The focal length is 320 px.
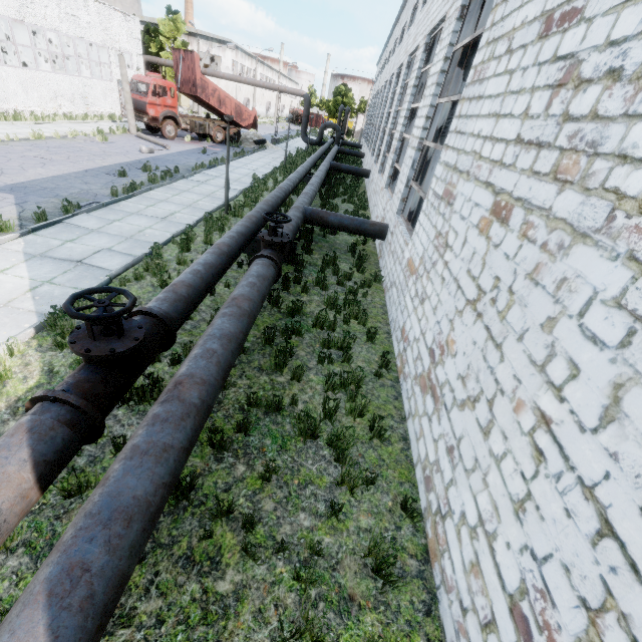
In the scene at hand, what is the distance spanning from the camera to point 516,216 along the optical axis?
11.3ft

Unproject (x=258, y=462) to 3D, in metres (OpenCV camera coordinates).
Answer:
(-0.85, 1.92, 4.34)

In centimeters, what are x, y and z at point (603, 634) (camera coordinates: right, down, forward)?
(155, 173, 177)

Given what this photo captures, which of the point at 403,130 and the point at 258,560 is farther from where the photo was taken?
the point at 403,130

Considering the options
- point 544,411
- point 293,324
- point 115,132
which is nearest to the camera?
point 544,411

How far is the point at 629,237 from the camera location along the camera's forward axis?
2.10 m

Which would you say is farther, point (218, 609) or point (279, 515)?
point (279, 515)

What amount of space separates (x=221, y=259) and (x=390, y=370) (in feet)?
13.5

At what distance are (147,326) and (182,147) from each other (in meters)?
23.8

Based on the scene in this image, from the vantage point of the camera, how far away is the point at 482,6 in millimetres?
7941

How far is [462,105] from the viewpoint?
591 centimetres

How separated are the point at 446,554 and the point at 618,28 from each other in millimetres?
5015

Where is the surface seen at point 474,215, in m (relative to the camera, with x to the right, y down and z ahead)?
(2.14, -1.47, 4.46)

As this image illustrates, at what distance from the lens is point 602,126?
2.51 meters

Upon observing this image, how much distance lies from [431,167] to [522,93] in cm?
646

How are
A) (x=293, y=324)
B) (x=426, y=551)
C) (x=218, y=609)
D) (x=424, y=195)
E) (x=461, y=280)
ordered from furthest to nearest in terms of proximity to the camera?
1. (x=424, y=195)
2. (x=293, y=324)
3. (x=461, y=280)
4. (x=426, y=551)
5. (x=218, y=609)

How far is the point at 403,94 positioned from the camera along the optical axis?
1572cm

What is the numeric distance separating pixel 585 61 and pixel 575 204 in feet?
4.60

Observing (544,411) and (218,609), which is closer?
(544,411)

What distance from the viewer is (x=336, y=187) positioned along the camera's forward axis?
67.9 ft

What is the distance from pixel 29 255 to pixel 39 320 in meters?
3.15

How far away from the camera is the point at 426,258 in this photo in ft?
20.3

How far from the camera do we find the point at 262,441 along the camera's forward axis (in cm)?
462
